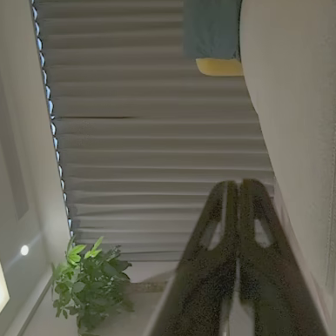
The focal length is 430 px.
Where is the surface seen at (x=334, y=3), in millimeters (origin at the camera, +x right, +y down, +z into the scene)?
(230, -231, 567)

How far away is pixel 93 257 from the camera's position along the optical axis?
12.876 feet

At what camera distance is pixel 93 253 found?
3973 mm

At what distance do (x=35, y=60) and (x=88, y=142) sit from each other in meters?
0.868

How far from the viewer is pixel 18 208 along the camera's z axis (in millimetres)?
4274

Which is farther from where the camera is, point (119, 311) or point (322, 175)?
point (119, 311)

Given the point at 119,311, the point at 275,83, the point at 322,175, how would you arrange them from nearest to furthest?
the point at 322,175, the point at 275,83, the point at 119,311

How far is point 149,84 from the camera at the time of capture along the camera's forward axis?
3.929 meters

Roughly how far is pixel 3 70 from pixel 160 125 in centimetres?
144.8

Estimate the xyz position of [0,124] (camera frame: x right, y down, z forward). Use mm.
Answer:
(-1419, -373, 3929)

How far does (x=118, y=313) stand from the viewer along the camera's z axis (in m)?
3.915

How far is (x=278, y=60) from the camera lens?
0.898 meters

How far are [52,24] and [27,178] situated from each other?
150.6 centimetres

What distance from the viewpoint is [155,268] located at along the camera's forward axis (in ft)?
15.026

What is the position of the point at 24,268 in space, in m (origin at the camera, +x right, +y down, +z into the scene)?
(-1.331, 0.949, 4.310)

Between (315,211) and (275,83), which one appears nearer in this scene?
(315,211)

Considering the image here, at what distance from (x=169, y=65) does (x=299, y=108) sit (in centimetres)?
324.2

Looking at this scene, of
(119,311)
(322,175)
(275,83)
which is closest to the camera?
(322,175)

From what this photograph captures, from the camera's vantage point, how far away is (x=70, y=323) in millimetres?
3887

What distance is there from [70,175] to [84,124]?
556 millimetres

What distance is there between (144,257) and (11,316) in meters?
1.347

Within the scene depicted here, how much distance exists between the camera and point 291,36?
0.773 metres
